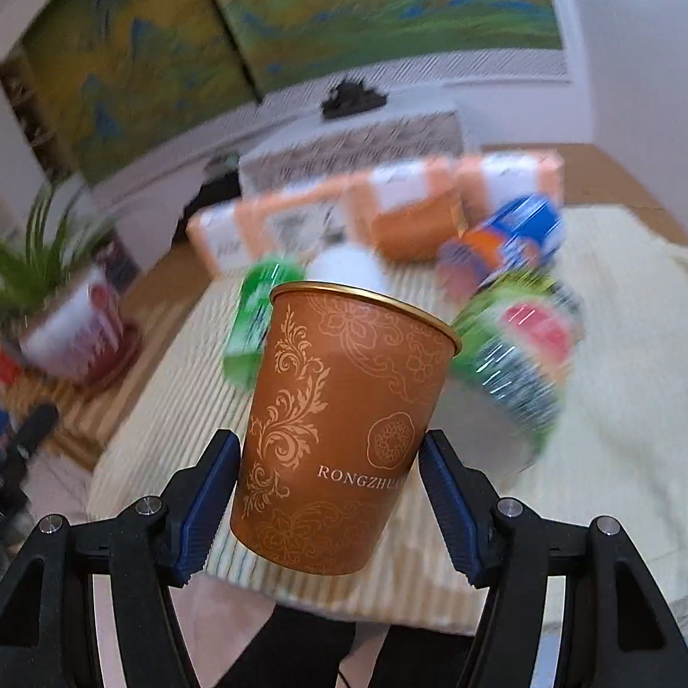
<question>In this image, is the orange paper cup narrower than 1in? Write 1 for yes and 0 for no.</question>
<answer>0</answer>
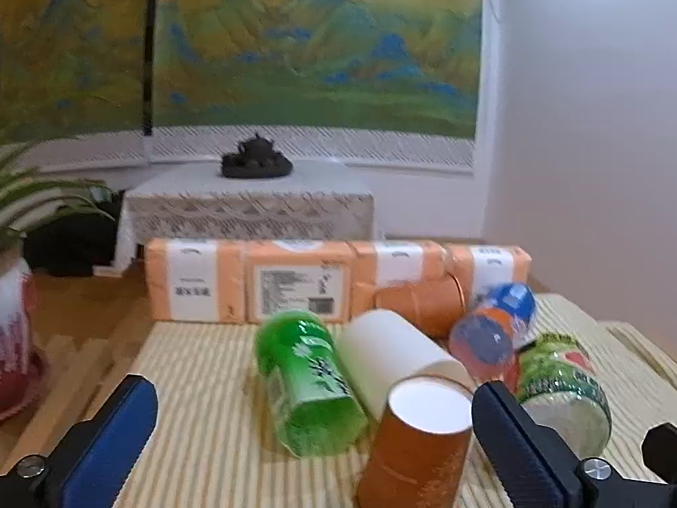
<question>In this image, is the green tea bottle located at (307, 381) narrower than 4in? Write 1 for yes and 0 for no.</question>
<answer>1</answer>
